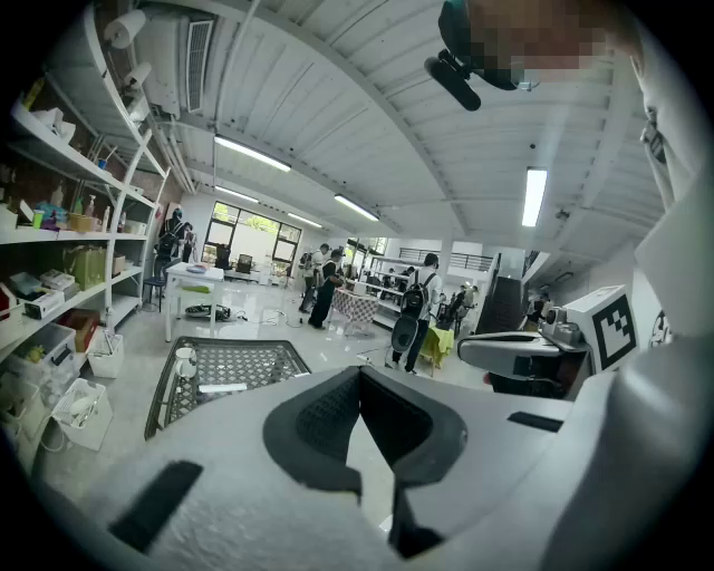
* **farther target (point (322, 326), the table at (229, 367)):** point (322, 326)
